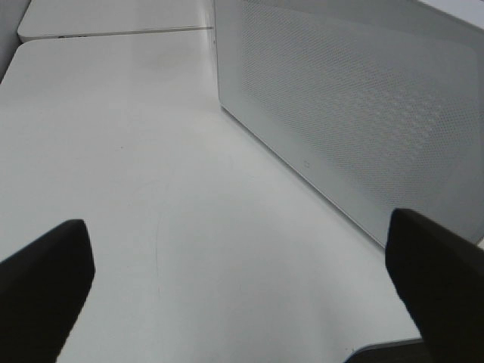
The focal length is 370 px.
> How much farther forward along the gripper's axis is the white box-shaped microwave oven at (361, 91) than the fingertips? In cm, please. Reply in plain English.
The axial distance from the jaws to the white box-shaped microwave oven at (361, 91) is 21.0 centimeters.
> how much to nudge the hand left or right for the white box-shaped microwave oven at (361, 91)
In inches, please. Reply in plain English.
The side offset from the fingertips to the white box-shaped microwave oven at (361, 91) works out to 4.1 inches right.
